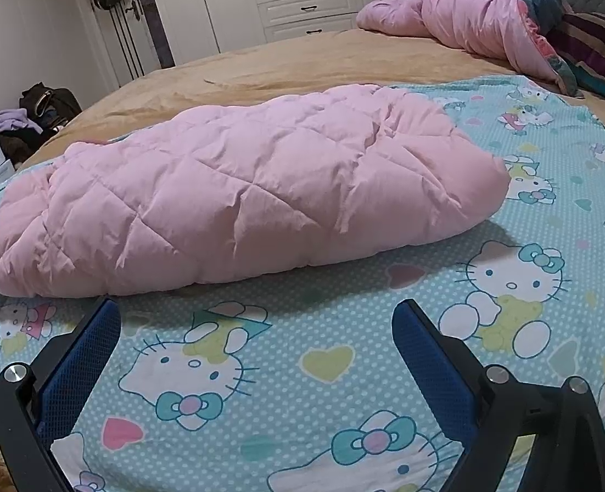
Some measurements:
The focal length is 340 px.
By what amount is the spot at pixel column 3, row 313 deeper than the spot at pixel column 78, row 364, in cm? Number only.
20.0
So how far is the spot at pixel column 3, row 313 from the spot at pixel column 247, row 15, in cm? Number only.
262.7
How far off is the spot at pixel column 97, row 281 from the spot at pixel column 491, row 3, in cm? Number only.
103.6
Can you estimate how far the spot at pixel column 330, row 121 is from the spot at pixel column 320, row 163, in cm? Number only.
6.7
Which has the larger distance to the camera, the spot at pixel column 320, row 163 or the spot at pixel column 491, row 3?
spot at pixel column 491, row 3
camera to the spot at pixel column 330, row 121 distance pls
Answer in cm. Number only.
28.6
